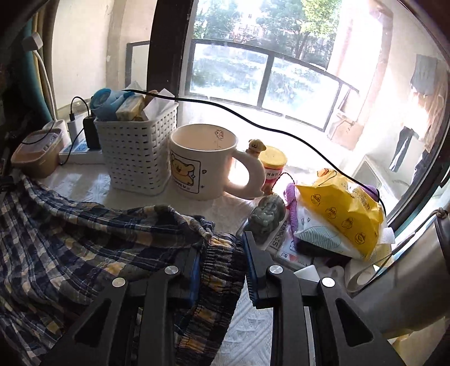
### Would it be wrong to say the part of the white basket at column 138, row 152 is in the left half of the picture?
No

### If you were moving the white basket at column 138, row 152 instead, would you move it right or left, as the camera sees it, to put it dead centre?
Right

